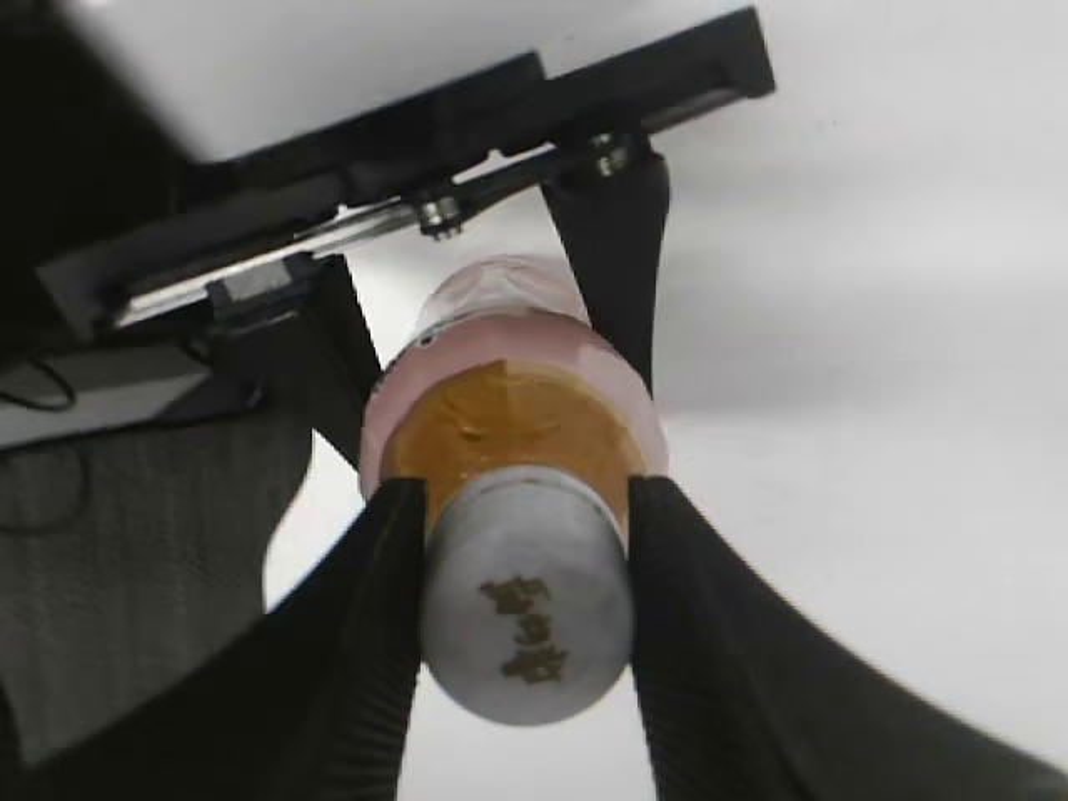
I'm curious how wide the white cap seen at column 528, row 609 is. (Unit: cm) About 2.7 cm
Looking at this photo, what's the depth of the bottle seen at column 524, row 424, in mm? About 143 mm
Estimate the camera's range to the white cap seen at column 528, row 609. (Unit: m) About 0.106 m
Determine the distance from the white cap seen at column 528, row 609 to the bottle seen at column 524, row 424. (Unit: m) About 0.043 m
